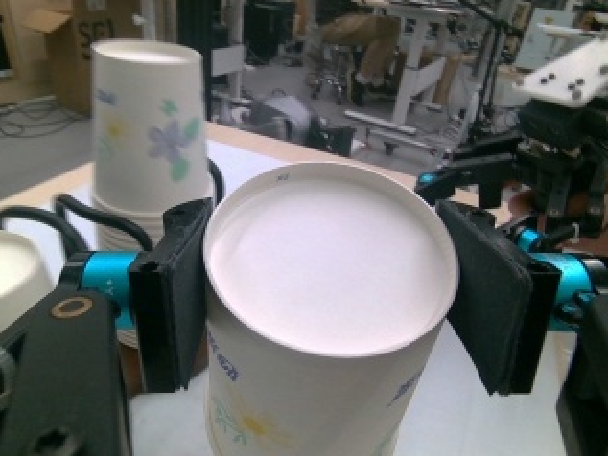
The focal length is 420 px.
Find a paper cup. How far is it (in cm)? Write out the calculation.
Position in the image: (152, 173)
Edges: (147, 41), (152, 212)
Size in pixels = √((152 − 147)² + (212 − 41)²) = 171 px
Actual size ≈ 9.1 cm
Depth = focal length × actual size ÷ size in pixels = 420 × 9.1 ÷ 171 = 22.4 cm
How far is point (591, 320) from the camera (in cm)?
6.6
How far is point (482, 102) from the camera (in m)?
1.685
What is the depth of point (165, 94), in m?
0.203
